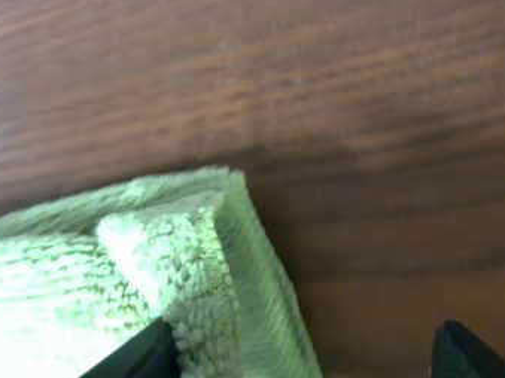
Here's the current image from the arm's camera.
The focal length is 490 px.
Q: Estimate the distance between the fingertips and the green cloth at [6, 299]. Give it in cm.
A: 9.6 cm
